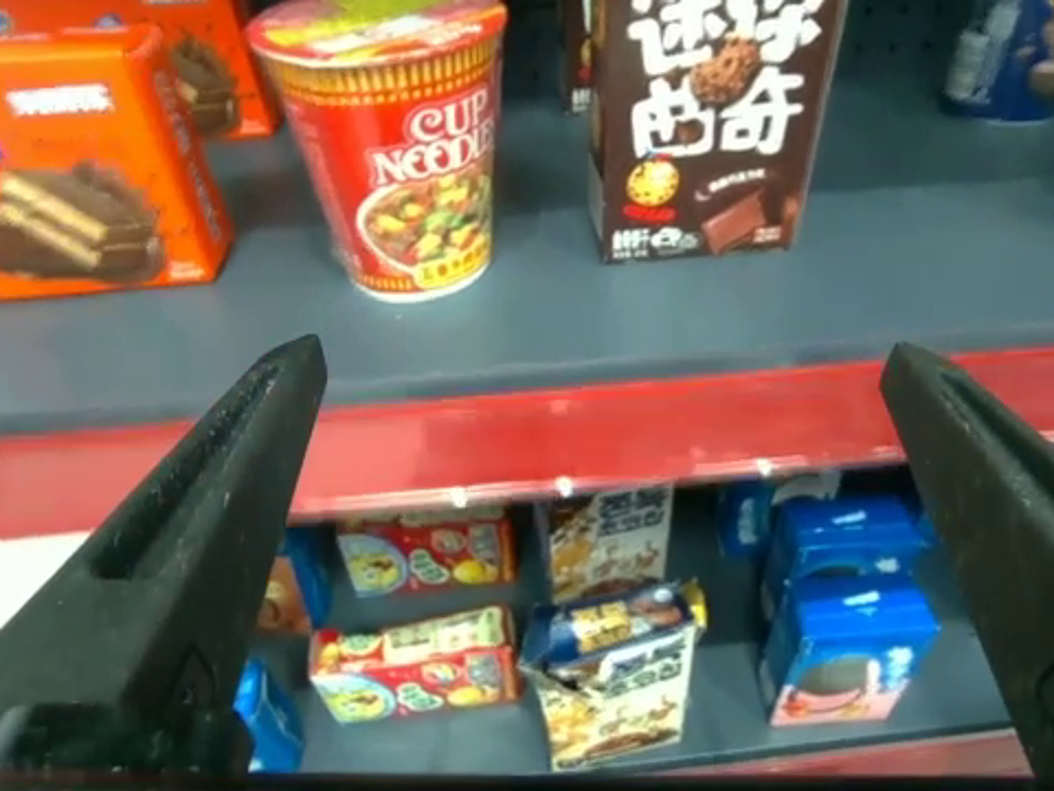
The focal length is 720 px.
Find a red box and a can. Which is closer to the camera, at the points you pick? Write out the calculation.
Red box: pixel (431, 550), depth ≈ 64.9 cm
Can: pixel (383, 64), depth ≈ 22.4 cm
Compare the depths: 22.4 < 64.9
Answer: can
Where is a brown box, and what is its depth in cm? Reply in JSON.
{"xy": [710, 78], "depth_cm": 27.6}
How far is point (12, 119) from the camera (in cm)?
26.4
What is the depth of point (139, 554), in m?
0.083
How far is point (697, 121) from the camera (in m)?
0.287
